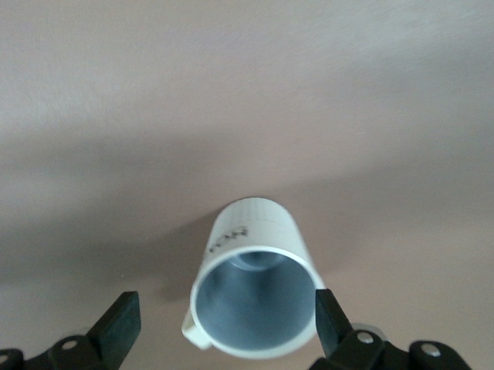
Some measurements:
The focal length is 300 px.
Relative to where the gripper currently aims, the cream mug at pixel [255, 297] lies 1.6 centimeters to the right and 3.4 centimeters down.
